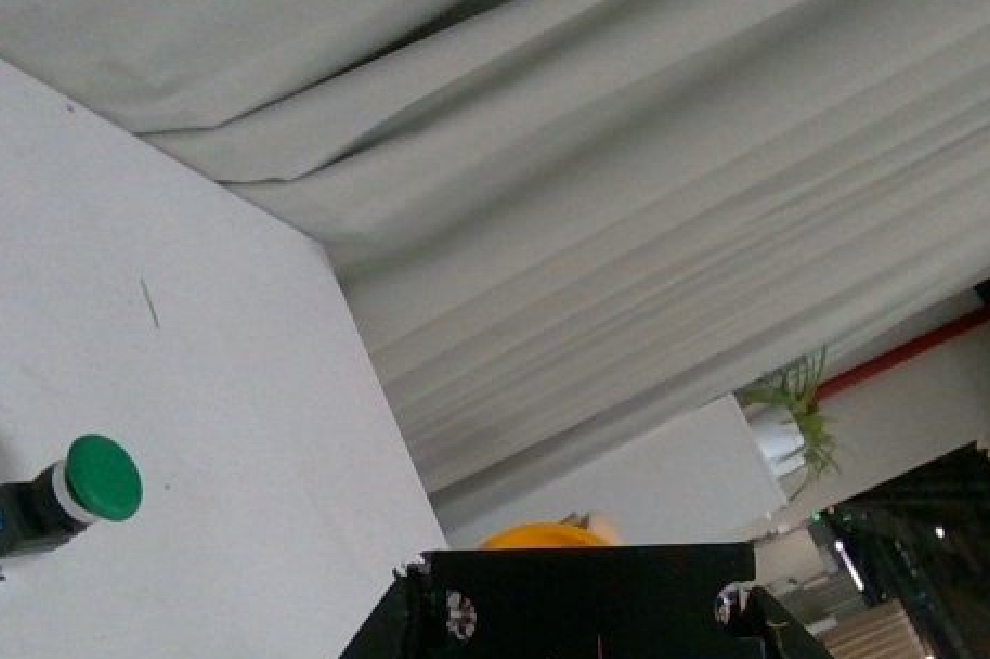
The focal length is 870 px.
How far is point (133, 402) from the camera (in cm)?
51.5
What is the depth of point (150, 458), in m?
0.51
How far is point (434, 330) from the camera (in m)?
1.09
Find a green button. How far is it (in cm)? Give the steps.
Position in the image: (105, 475)
Edge pixels: (78, 441), (129, 516)
Size in pixels = √((129 - 78)² + (516 - 441)²) = 91 px
Actual size ≈ 3.7 cm
Distance = focal length · actual size / size in pixels = 870 · 3.7 / 91 = 35.4 cm
